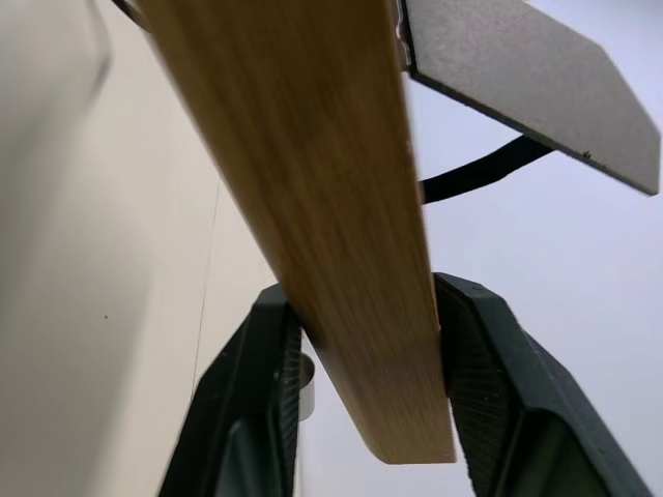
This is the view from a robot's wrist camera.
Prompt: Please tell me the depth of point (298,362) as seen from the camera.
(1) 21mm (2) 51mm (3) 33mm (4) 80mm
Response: 4

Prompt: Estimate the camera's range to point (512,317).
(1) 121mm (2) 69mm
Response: 2

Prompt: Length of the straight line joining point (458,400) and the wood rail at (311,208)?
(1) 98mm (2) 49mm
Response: 2

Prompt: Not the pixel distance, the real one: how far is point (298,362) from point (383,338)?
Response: 17mm

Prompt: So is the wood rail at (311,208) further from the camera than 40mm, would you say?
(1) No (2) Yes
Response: 2

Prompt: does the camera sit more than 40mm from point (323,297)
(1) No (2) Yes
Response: 2

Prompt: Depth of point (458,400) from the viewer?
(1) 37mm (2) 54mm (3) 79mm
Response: 3

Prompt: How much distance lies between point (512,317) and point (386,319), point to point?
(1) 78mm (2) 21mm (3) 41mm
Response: 2

